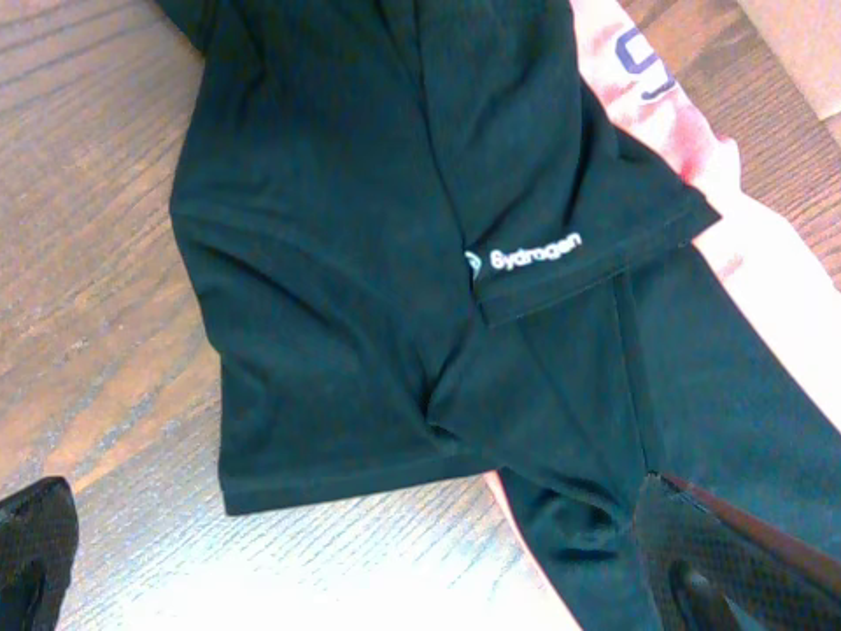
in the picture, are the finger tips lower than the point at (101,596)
No
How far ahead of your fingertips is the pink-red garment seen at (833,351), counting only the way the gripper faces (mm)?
224 mm
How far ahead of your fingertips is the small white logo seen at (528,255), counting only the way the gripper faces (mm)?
217 mm
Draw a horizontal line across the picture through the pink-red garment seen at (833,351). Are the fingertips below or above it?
Below
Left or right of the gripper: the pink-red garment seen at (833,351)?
Right
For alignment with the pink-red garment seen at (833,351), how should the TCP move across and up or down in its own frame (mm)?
Right by 284 mm, down by 88 mm
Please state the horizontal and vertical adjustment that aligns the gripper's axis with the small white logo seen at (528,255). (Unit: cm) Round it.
Right by 9 cm, down by 3 cm
